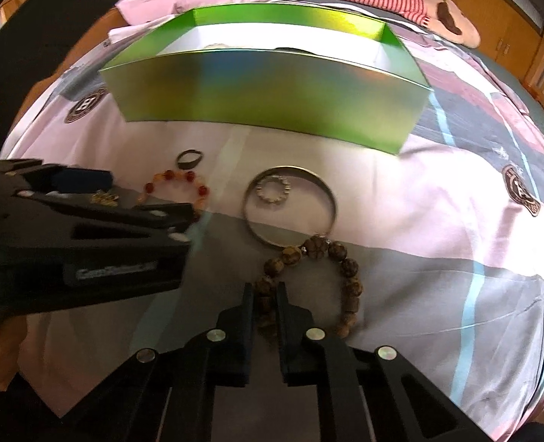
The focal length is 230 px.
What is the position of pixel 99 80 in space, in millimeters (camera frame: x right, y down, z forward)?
(-297, -253, 270)

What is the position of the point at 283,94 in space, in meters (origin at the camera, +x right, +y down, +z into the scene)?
(0.009, -0.092, 0.152)

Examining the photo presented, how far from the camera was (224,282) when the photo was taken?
130mm

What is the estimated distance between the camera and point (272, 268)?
128 mm

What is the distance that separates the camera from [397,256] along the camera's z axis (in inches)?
5.34

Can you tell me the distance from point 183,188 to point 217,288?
7.7cm

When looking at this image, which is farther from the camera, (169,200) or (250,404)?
(169,200)

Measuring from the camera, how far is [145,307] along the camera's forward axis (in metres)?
0.12

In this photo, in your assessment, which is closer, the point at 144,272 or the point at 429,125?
the point at 144,272

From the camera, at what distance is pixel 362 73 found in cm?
12.0

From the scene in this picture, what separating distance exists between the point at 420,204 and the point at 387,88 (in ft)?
0.29

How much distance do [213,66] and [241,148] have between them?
69 mm

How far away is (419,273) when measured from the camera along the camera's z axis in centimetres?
12.9

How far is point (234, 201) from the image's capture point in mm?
154

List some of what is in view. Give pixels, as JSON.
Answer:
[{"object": "brown bead bracelet", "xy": [347, 271]}]

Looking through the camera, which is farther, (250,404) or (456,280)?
(456,280)

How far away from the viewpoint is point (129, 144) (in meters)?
0.18

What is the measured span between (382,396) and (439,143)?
0.24 meters
